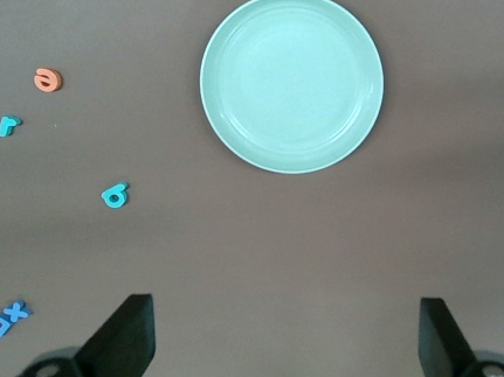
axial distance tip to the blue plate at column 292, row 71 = 36 cm.
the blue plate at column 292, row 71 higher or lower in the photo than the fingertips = Higher.
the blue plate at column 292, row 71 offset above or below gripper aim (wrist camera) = 10 cm up.
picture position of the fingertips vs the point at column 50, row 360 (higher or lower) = Higher.
